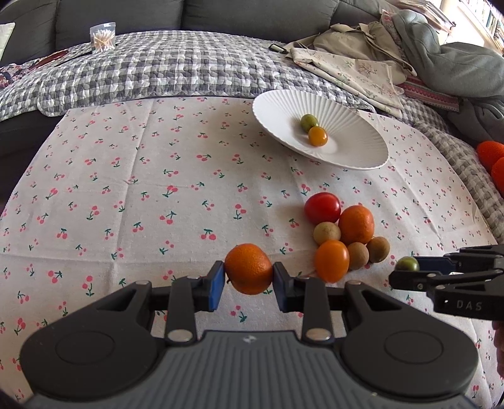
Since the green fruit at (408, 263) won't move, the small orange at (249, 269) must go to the right in the image to meet it.
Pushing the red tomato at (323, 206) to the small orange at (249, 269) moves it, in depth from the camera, closer
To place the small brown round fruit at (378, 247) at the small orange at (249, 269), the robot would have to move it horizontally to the left in the image.
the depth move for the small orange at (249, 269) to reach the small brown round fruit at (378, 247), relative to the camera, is farther
